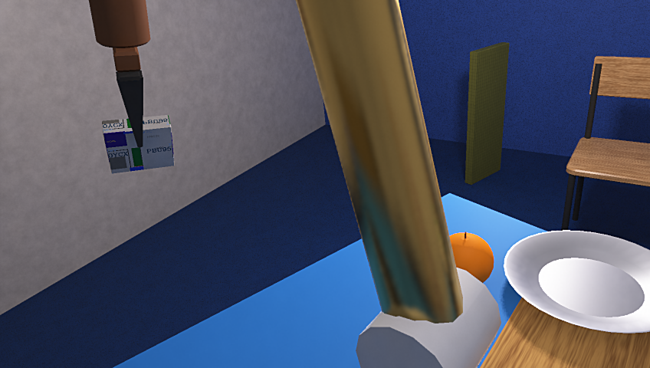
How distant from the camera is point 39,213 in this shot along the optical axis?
2.361 m

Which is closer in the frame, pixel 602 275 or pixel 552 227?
pixel 602 275

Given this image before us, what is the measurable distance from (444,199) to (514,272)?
11.00 inches

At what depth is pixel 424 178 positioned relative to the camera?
1.360ft

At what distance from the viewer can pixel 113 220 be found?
2704 millimetres

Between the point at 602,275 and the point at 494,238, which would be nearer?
the point at 602,275

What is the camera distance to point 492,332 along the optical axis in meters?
0.488

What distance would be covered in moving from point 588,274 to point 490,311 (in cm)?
33.7

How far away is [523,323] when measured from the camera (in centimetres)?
66.0

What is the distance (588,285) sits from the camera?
71.0cm

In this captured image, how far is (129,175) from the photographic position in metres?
2.741

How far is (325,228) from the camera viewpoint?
2.724 metres

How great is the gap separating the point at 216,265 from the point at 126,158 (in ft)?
6.153

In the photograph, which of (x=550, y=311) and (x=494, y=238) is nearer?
(x=550, y=311)

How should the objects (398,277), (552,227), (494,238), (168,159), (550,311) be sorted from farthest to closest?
(552,227)
(494,238)
(168,159)
(550,311)
(398,277)

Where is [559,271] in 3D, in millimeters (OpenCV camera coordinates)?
(358, 133, 745)

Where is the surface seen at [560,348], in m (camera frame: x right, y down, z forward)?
(0.296, 0.207, 0.615)

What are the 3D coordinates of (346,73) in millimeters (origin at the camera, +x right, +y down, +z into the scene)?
(16, -86, 382)

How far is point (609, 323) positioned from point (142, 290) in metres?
2.161

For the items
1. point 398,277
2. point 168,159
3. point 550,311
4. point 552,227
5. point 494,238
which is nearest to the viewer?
point 398,277

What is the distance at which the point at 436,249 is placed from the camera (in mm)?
430

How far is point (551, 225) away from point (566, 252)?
1948mm

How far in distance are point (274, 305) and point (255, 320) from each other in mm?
38
